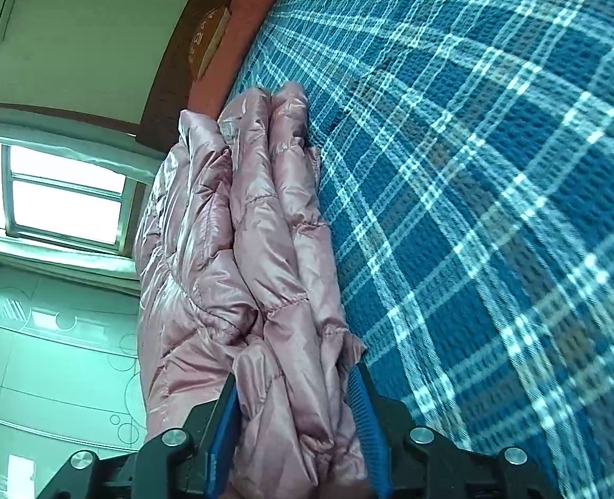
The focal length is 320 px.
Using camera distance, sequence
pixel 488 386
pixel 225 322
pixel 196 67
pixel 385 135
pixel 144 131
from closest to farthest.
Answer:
1. pixel 488 386
2. pixel 225 322
3. pixel 385 135
4. pixel 196 67
5. pixel 144 131

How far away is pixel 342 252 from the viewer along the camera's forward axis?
0.189 meters

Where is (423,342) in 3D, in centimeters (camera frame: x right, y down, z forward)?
(4.8, 3.7, 12.3)

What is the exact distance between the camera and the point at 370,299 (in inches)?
6.25

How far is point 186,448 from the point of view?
6.8cm

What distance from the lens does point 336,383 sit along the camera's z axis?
119mm

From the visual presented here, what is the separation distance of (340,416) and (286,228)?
9.9cm

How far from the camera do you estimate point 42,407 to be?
135.0cm

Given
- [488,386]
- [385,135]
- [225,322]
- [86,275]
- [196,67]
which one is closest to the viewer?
[488,386]

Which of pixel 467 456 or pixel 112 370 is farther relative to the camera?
pixel 112 370

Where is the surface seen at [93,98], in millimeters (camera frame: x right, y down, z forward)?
(-1261, -971, 1493)

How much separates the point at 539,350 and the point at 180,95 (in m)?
1.898

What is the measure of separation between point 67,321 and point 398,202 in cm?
260.2

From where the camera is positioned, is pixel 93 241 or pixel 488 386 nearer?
pixel 488 386

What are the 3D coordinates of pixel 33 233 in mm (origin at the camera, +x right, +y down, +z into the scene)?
(-2223, -229, 1954)

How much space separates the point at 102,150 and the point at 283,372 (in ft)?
6.331

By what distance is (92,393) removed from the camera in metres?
1.651

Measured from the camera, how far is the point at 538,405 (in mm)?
73

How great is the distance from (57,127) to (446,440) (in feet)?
7.164

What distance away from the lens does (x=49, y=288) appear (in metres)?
1.999

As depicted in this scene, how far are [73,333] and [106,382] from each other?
475 mm

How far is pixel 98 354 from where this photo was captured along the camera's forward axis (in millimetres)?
1881

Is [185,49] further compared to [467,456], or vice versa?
[185,49]
